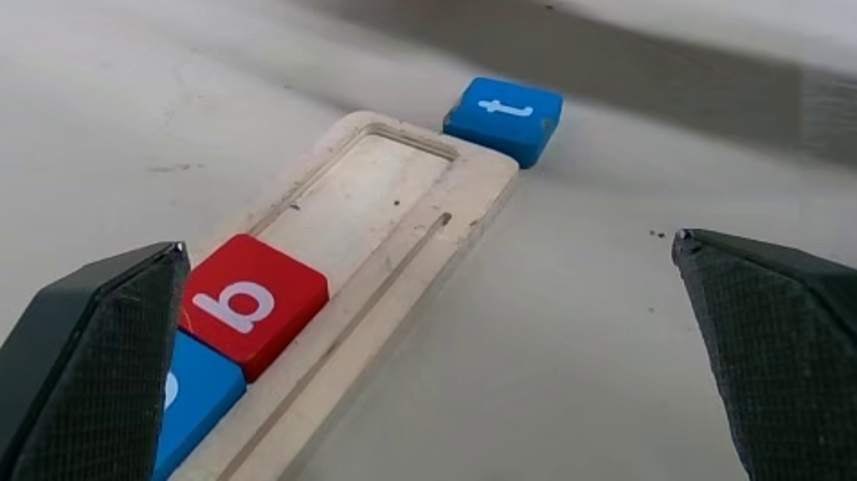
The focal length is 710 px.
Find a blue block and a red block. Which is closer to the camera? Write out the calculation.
Blue block: at (508, 117), depth ≈ 22.2 cm
Red block: at (249, 298), depth ≈ 16.8 cm
Compare the depths: 16.8 < 22.2
Closer: red block
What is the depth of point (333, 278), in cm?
18.4
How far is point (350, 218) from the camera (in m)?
0.20
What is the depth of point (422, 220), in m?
0.20
